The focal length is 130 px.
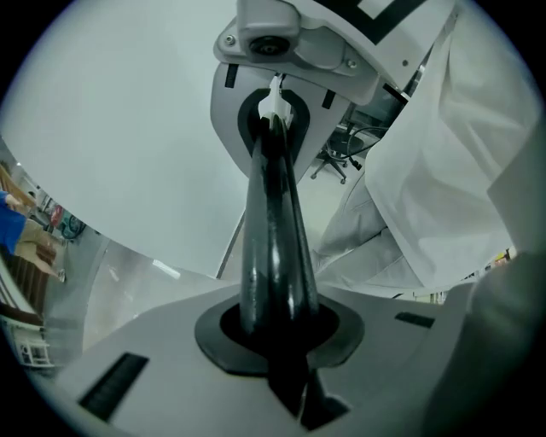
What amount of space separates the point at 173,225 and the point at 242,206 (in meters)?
0.694

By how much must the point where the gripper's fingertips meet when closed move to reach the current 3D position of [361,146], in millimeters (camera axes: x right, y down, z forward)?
(1022, -879, 1119)

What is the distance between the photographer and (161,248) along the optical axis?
36.1 cm

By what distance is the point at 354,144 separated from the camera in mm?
1206

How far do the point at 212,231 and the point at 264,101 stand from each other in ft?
3.545

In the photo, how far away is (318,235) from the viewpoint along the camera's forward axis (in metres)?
1.195

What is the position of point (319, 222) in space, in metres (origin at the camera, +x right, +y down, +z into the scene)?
(0.467, 0.058, 1.261)

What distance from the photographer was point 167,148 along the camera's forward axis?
0.291m

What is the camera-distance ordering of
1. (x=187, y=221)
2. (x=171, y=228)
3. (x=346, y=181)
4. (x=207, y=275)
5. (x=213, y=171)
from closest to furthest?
1. (x=171, y=228)
2. (x=187, y=221)
3. (x=213, y=171)
4. (x=207, y=275)
5. (x=346, y=181)

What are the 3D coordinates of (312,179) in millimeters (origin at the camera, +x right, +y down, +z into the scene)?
(490, -463, 1538)

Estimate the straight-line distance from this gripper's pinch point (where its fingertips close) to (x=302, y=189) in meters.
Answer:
1.428

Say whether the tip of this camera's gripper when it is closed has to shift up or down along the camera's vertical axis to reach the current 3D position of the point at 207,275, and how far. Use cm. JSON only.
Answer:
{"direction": "down", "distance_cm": 32.7}

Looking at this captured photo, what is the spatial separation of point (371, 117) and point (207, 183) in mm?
2804

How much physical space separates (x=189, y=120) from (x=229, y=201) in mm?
551

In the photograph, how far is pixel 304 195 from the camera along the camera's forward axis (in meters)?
1.402

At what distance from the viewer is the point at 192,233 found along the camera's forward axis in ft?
1.728

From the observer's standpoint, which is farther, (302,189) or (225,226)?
(302,189)

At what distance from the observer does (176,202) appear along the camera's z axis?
392 mm

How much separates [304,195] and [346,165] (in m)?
0.972

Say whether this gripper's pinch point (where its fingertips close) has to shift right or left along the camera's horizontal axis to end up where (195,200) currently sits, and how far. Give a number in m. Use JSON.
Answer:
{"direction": "left", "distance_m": 0.337}

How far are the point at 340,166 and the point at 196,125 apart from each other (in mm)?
1897

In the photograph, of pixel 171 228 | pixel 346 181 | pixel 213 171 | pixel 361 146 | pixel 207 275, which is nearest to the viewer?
pixel 171 228

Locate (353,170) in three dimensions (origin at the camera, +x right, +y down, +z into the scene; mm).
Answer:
(1219, -706, 1713)

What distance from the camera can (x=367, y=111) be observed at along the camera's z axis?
1.548 meters

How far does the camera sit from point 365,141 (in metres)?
1.932

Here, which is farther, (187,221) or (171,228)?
(187,221)
